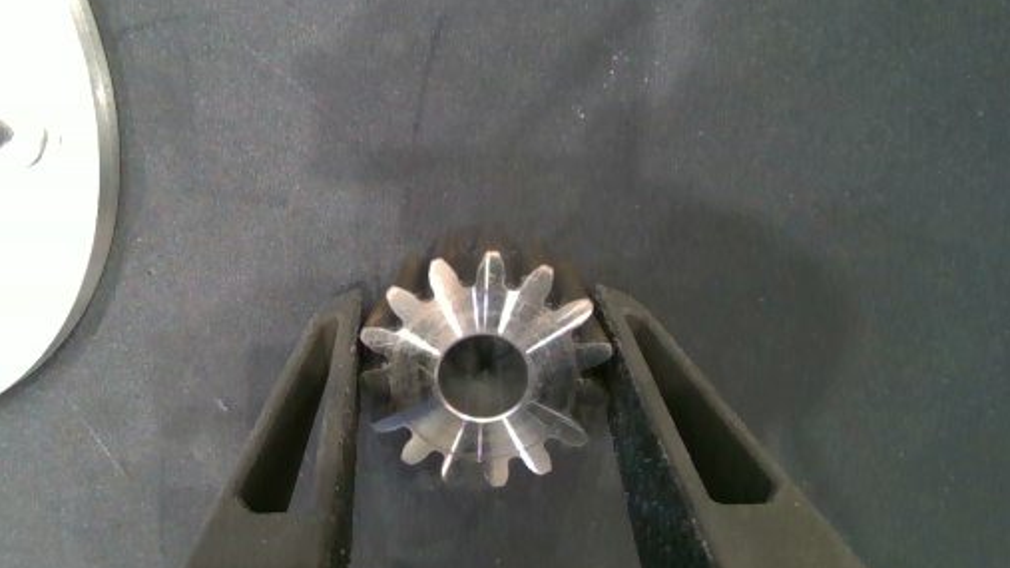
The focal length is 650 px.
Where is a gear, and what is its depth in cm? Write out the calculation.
Location: (512, 339)
Edges: (389, 385), (597, 352)
Size in the image = √((597 - 389)² + (385 - 352)²) = 211 px
True size ≈ 3.5 cm
Distance = focal length · true size / size in the image = 650 · 3.5 / 211 = 10.8 cm
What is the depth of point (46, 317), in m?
0.13
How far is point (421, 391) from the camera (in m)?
0.11
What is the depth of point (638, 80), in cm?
11.2
